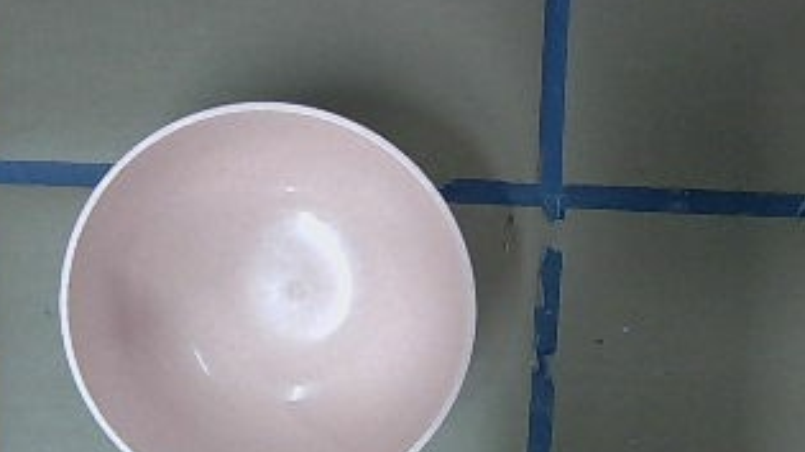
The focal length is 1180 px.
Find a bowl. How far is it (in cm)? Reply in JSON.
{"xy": [269, 289], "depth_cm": 48.8}
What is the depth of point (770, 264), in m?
0.49
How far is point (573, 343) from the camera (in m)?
0.50
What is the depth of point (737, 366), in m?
0.50
